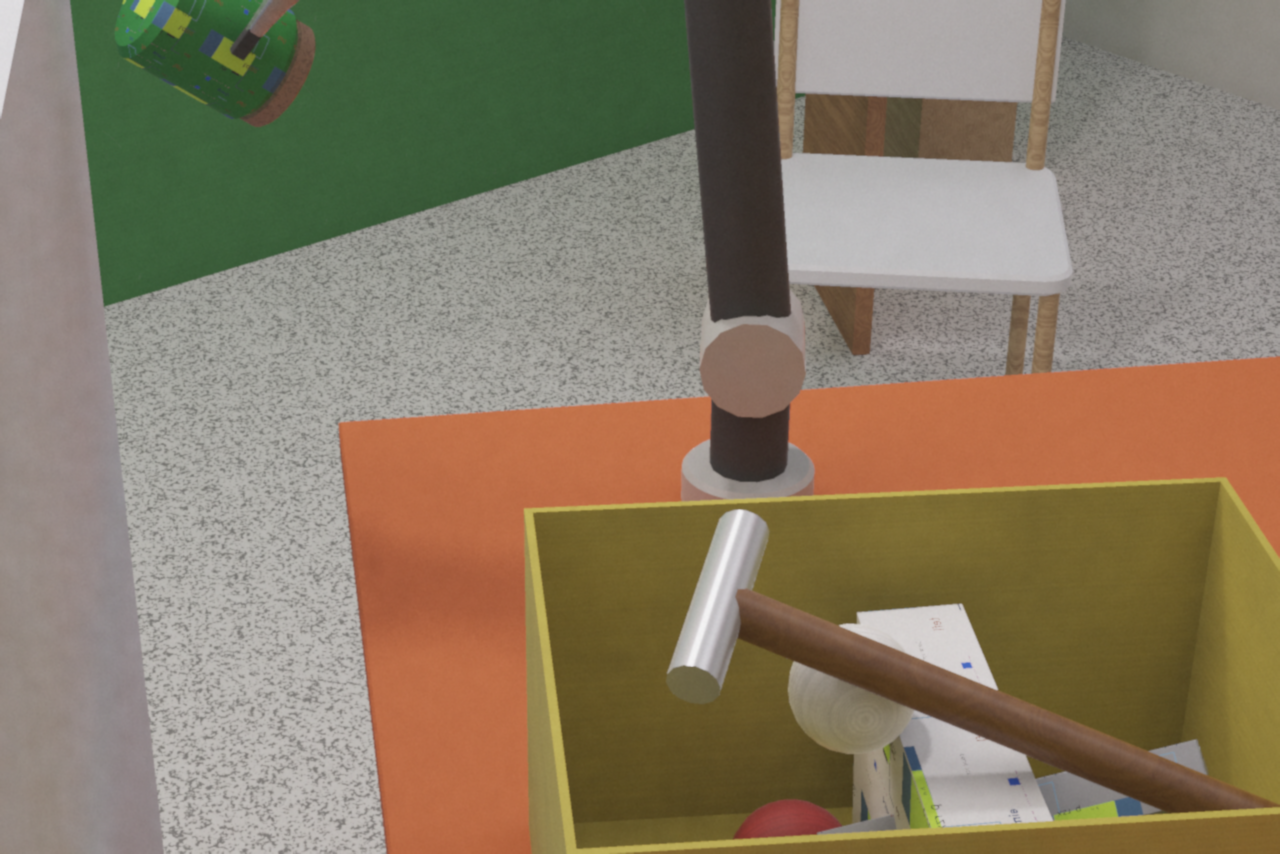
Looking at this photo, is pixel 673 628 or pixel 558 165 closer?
pixel 673 628

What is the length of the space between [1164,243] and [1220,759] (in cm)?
315.8

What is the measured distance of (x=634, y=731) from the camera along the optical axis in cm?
134.7

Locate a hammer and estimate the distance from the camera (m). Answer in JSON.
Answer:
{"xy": [910, 682], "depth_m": 1.133}

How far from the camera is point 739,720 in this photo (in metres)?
1.352

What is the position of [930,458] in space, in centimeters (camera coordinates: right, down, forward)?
(22.4, 2.4, 177.6)

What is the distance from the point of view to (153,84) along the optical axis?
13.012 feet

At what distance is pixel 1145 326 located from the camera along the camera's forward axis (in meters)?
4.051

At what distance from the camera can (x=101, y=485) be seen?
5.274 feet

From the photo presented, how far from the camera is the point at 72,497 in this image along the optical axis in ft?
4.539

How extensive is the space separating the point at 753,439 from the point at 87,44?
2505mm

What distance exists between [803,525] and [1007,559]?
0.123 meters

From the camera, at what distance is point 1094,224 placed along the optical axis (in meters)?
4.443

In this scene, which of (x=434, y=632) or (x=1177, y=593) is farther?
(x=434, y=632)

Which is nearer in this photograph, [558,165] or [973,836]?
[973,836]

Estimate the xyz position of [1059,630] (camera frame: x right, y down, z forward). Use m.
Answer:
(0.245, 0.119, 1.345)

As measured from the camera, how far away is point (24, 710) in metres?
1.068

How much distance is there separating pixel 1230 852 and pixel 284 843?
1886 mm
